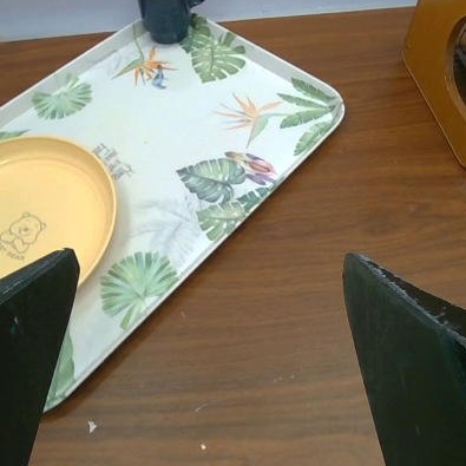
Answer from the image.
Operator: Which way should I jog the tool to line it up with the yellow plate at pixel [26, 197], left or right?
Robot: left
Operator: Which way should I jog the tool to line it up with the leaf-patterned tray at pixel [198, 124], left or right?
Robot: left
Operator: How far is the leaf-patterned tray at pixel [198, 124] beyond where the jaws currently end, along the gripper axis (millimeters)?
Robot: 314 millimeters
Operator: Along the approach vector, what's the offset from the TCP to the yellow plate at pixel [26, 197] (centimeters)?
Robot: 21.8 centimeters
